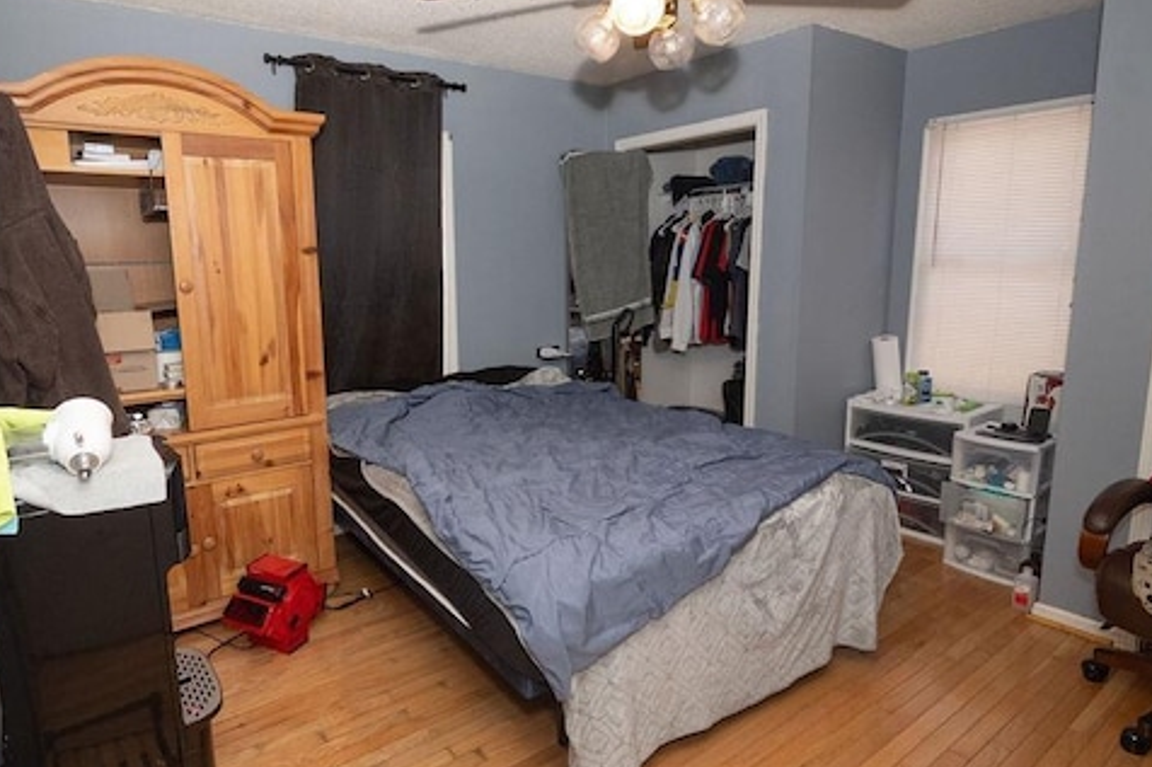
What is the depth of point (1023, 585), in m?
2.69
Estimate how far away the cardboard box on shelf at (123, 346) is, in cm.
247.1
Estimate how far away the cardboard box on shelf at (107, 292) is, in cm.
261.5
